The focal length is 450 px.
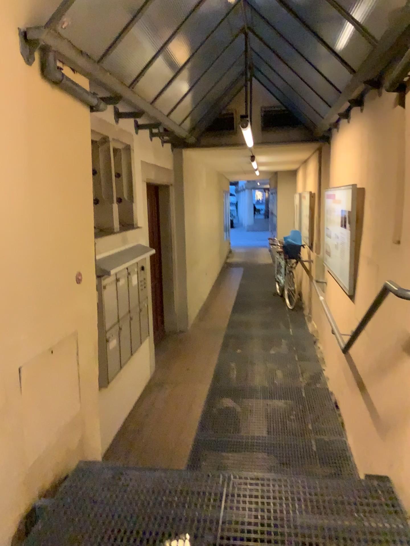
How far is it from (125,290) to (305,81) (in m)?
2.38

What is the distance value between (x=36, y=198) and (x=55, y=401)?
106 centimetres

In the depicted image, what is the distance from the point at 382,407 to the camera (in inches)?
106

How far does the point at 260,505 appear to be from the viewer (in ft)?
6.91

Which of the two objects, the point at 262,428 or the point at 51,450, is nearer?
the point at 51,450

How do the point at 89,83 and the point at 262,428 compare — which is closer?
the point at 89,83

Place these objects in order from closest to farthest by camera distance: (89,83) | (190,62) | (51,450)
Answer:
1. (51,450)
2. (89,83)
3. (190,62)

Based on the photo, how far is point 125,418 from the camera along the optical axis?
156 inches

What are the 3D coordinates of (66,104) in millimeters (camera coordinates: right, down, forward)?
(-748, -882, 2455)

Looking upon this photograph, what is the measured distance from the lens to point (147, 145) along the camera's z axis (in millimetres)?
4688

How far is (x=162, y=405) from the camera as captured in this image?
420 centimetres

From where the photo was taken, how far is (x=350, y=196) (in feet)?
12.1

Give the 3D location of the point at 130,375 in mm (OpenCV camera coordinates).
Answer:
(-672, 987, 4117)

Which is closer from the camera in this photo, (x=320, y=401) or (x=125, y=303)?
(x=125, y=303)

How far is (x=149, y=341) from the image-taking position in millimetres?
4836

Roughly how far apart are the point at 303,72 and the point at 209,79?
101cm

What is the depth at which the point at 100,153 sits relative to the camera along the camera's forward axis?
3.89m

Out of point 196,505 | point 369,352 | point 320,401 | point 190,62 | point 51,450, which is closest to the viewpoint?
point 196,505

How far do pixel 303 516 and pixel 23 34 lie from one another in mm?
2488

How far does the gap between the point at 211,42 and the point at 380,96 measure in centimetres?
153

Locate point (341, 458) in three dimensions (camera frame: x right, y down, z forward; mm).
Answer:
(1004, 1400, 3305)

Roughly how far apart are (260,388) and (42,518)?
2844mm

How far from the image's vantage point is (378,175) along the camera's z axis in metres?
2.92
